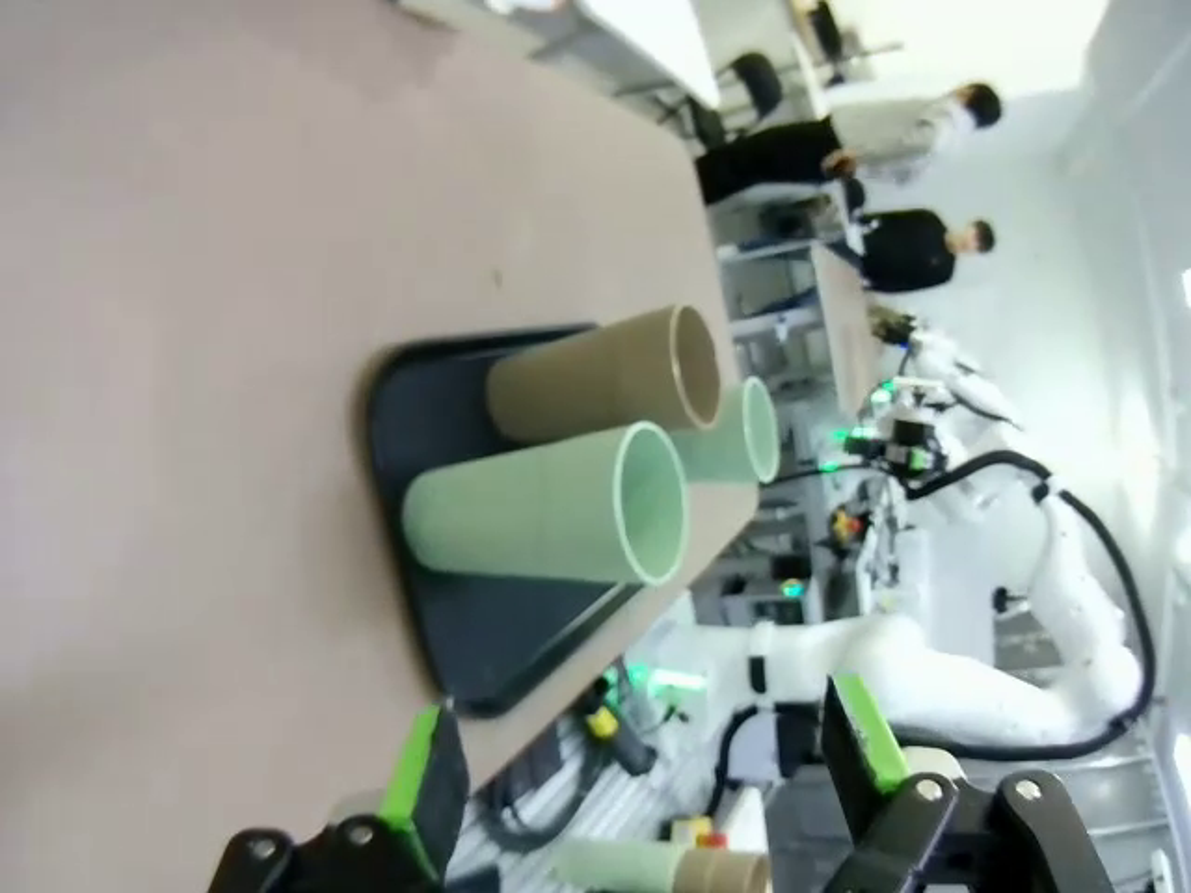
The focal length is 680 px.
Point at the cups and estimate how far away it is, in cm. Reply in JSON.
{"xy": [538, 512], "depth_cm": 35.3}
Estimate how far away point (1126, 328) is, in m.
3.302
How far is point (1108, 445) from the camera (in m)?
3.737
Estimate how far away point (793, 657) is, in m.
0.884
